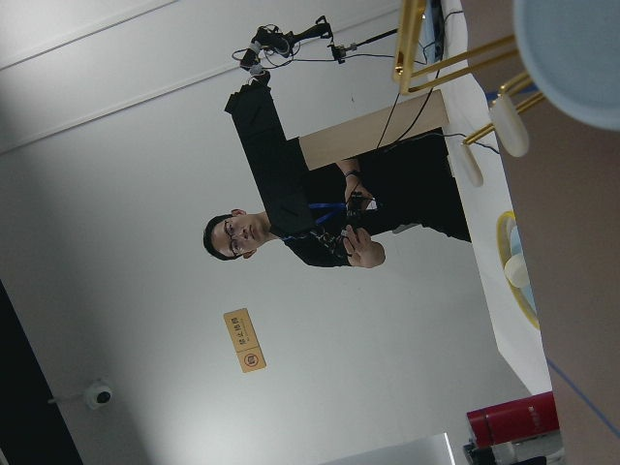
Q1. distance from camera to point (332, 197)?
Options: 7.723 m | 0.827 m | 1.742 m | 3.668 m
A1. 1.742 m

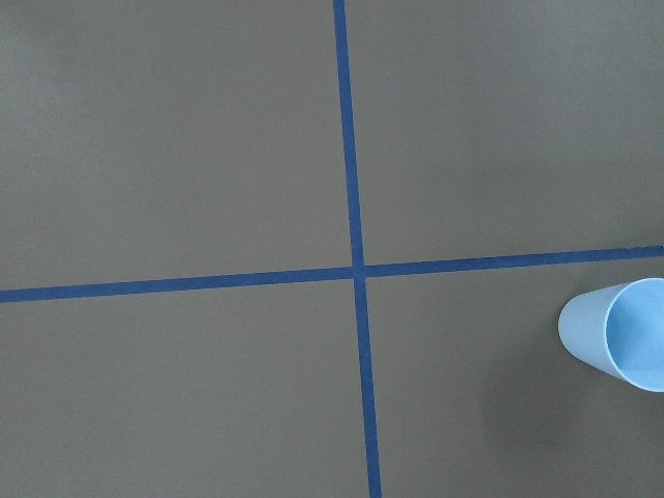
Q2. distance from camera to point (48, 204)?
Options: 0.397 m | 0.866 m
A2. 0.397 m

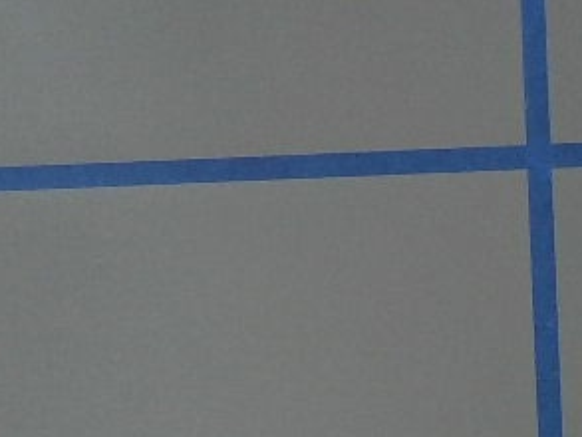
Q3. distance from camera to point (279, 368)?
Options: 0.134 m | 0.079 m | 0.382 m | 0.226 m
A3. 0.382 m

